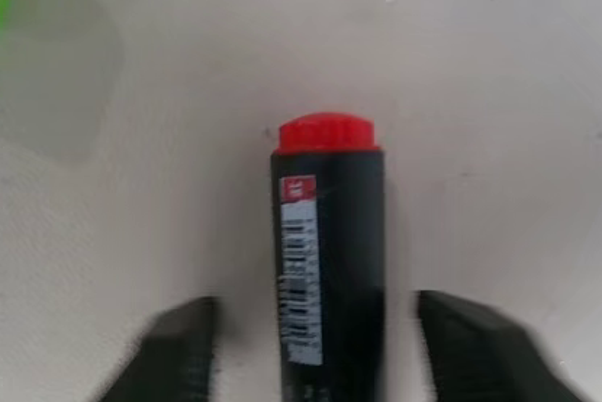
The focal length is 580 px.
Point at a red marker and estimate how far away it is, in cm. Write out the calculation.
Location: (328, 351)
Opposite edges: (281, 362), (383, 361)
Apparent span = sqrt((383 - 281)^2 + (362 - 361)^2) = 102 px
Actual span: about 1.6 cm
Distance from the camera = focal length * actual span / apparent span = 580 * 1.6 / 102 = 9.1 cm
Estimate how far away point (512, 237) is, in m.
0.10
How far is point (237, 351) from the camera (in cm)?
10.2
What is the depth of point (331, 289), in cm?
8.9
